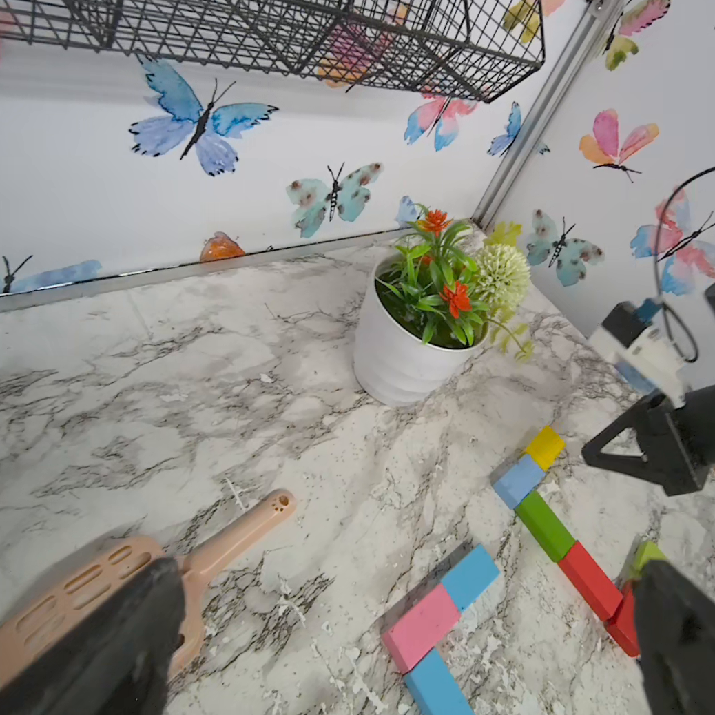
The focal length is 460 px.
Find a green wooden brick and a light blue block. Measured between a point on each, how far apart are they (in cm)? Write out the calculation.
Green wooden brick: pixel (534, 511), depth ≈ 47.5 cm
Light blue block: pixel (470, 577), depth ≈ 40.2 cm
Offset in the image plane ≈ 8.0 cm
Depth offset = 47.5 − 40.2 = 7.3 cm
Total distance = √(offset in the image plane² + depth offset²) = √(8.0² + 7.3²) = 10.8 cm
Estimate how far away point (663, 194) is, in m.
0.716
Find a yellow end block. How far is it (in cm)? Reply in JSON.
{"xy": [547, 446], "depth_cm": 54.4}
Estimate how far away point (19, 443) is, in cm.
34.1
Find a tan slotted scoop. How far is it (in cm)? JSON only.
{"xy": [34, 629], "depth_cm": 26.8}
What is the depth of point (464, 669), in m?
0.367
